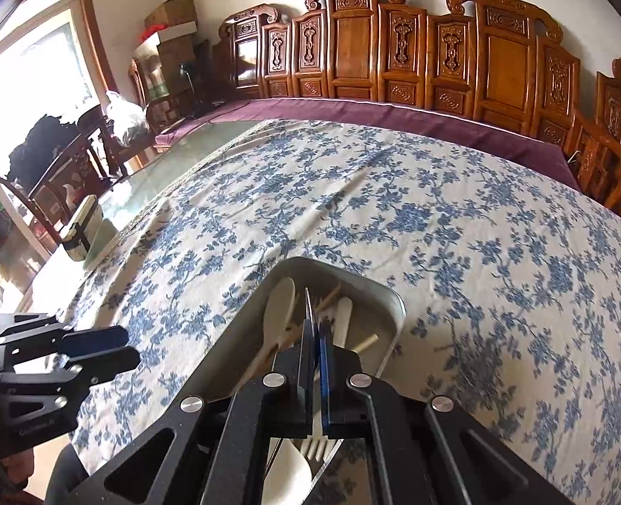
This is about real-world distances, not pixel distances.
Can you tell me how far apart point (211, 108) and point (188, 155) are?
3.619 ft

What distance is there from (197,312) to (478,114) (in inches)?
46.78

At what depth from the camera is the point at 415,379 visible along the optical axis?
19.5 cm

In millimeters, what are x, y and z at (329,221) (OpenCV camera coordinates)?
(25, -42, 347)

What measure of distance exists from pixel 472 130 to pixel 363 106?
1.546 feet

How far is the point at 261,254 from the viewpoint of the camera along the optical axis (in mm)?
322

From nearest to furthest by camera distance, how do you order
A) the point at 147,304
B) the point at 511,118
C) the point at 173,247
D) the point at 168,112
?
the point at 147,304
the point at 173,247
the point at 511,118
the point at 168,112

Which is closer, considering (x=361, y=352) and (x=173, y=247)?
(x=361, y=352)

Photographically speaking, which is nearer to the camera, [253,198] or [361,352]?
[361,352]

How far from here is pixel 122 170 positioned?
1134 millimetres

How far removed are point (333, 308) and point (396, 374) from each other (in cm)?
8.5

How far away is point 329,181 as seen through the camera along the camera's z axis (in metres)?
0.412

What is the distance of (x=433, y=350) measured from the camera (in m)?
0.209

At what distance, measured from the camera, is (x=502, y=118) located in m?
0.760

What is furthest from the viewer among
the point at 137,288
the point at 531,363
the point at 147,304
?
the point at 137,288

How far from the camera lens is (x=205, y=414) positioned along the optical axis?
6.1 centimetres

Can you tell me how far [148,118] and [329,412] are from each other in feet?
5.847

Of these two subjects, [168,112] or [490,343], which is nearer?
[490,343]

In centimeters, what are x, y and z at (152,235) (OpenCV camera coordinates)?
(-27.3, -3.2, 39.4)

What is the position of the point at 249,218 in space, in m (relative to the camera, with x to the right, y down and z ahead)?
(-0.090, -0.051, 0.377)

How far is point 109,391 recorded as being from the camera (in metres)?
0.214

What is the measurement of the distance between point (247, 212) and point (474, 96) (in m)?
1.048

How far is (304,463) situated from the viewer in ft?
0.468
